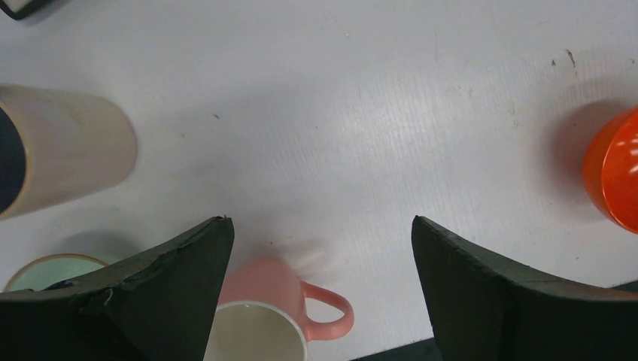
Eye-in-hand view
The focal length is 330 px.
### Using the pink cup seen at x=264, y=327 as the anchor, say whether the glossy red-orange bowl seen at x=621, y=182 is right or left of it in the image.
right

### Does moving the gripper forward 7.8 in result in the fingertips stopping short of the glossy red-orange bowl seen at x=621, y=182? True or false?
false

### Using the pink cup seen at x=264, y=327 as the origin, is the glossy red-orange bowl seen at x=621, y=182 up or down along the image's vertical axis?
up

